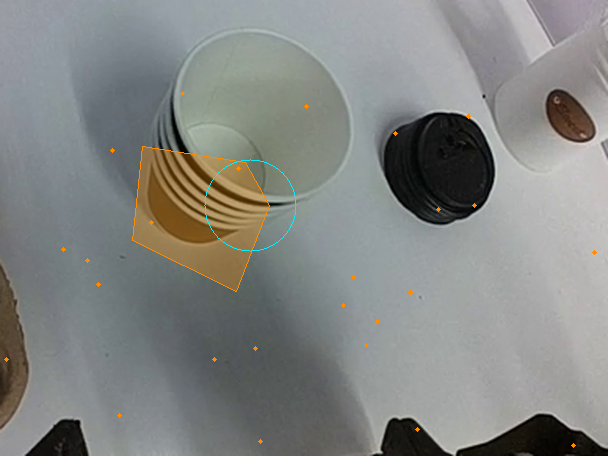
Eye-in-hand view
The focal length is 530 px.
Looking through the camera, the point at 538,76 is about 46 cm away.
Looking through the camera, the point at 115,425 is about 30 cm away.
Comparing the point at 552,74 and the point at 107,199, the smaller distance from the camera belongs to the point at 107,199.
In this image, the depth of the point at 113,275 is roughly 32 cm.
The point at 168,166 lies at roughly 25 cm from the camera.
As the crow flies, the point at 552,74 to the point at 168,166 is 37 cm.
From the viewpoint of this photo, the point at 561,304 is 49 cm away.
